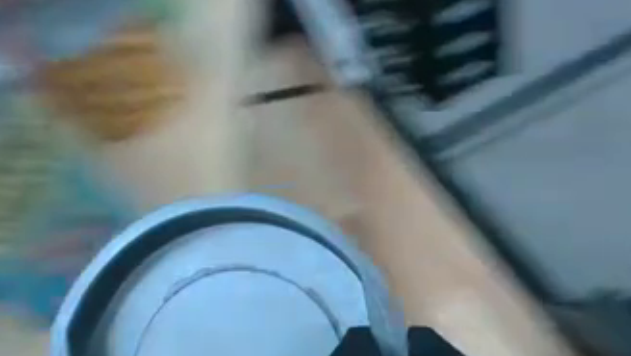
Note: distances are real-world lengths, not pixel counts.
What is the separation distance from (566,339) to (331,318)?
28.8cm

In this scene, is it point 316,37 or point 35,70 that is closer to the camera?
point 35,70

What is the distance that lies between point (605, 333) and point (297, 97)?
323mm

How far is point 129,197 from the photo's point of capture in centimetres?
30.0

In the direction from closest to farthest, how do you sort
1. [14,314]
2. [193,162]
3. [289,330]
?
1. [289,330]
2. [14,314]
3. [193,162]

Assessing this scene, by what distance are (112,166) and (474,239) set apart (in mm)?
231

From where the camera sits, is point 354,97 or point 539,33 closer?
point 354,97

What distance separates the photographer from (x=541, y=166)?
4.712 feet

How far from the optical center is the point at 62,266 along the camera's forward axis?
0.237 m

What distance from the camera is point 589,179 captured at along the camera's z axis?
1379 mm

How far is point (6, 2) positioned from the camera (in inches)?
13.70

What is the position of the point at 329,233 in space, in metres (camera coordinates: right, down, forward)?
(0.003, 0.010, 0.110)

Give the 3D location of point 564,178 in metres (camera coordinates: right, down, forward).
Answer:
(0.563, 0.001, 1.400)

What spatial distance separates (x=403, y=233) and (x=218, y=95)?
0.165m

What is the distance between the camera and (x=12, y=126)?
0.213m

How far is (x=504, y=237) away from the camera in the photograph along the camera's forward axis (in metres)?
0.404

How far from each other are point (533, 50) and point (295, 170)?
1.353 metres

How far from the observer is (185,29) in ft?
1.239

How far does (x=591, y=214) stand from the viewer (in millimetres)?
1322

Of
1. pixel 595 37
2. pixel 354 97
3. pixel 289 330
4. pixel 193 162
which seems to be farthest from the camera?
pixel 595 37

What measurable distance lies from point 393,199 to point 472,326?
114 millimetres

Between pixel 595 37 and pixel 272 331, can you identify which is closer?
pixel 272 331

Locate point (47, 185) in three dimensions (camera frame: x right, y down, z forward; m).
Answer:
(-0.095, 0.003, 0.225)
